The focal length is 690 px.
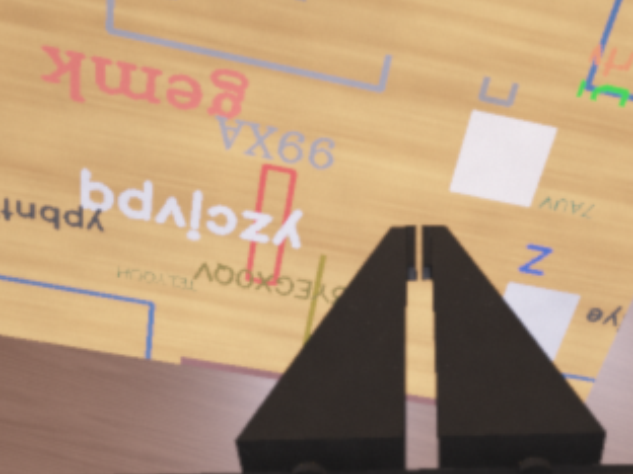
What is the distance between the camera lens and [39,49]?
0.844ft

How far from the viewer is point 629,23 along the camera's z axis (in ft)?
0.722

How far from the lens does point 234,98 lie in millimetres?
258

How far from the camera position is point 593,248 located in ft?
0.897

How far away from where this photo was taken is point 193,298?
31.3cm
